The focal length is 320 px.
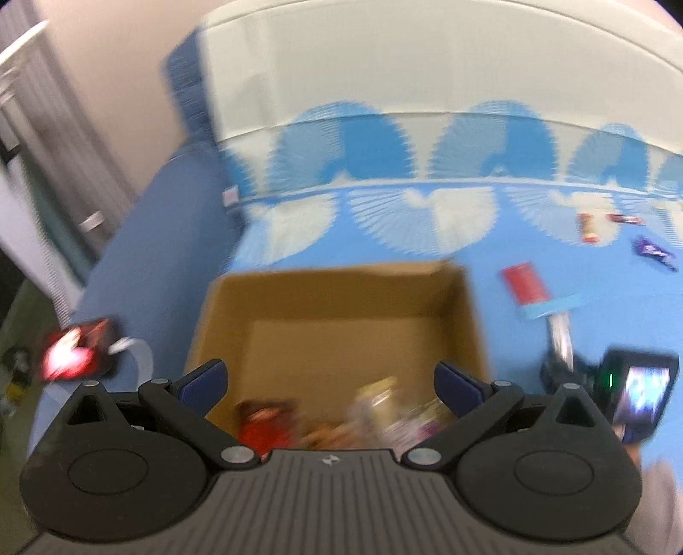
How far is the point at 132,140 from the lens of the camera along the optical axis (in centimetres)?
71.8

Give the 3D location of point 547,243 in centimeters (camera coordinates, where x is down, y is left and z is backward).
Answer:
(-7.1, -36.4, -45.0)

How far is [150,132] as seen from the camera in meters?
0.705

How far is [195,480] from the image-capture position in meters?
0.048

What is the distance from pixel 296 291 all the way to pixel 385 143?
31.9 centimetres

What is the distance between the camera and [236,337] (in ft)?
1.286

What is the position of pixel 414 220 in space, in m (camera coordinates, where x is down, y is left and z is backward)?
(-0.113, -0.141, -0.535)

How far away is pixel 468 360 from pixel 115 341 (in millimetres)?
385

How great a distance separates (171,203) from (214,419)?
13.61 inches

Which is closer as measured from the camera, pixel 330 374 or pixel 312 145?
pixel 330 374

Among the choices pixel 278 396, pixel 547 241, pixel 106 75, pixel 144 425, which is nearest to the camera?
pixel 144 425

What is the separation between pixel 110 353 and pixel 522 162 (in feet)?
2.350

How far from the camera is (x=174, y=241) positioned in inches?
16.72

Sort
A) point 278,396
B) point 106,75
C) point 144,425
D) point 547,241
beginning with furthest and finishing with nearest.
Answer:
1. point 106,75
2. point 547,241
3. point 278,396
4. point 144,425

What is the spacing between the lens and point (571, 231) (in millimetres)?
451

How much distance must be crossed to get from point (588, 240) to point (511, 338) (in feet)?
0.877

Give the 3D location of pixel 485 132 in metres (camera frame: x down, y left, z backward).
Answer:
(-0.272, -0.269, -0.471)

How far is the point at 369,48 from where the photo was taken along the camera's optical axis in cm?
39.7

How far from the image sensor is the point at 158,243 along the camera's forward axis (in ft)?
1.357

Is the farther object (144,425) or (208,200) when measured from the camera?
(208,200)

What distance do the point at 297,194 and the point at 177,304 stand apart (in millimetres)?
315

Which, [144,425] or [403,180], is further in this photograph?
[403,180]

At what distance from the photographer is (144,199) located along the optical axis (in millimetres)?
481
